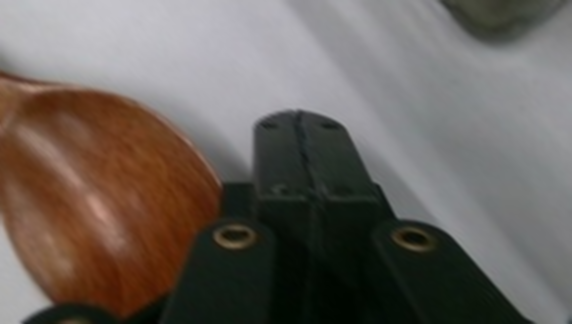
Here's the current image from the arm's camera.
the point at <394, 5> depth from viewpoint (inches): 4.9
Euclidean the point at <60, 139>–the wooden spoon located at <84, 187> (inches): 0.4
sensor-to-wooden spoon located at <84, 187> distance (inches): 3.4
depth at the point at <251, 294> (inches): 2.3
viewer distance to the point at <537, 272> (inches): 4.4
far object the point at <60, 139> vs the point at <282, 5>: point at <282, 5>
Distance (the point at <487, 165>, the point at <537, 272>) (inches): 0.9
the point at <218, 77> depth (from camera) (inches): 4.7
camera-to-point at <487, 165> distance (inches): 4.6
